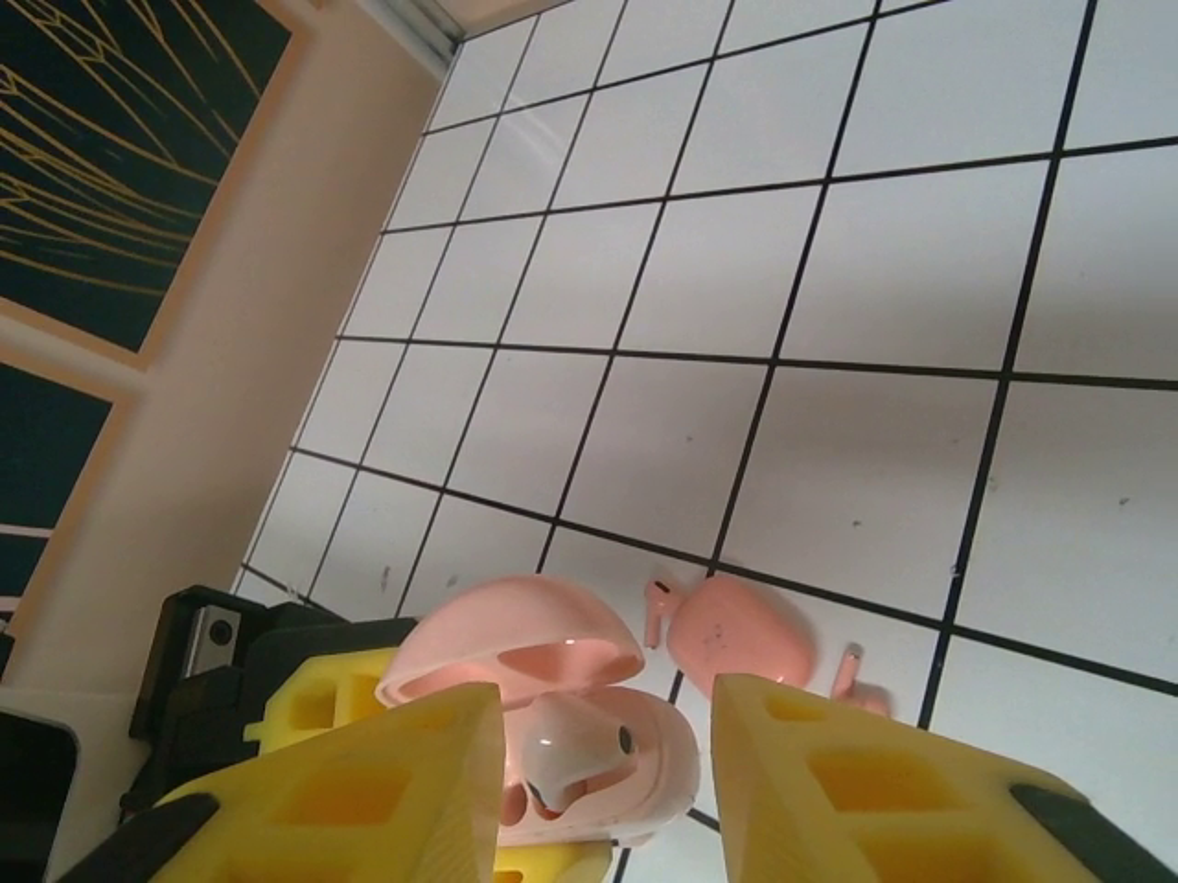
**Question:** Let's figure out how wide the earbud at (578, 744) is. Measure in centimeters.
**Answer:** 1.6 cm

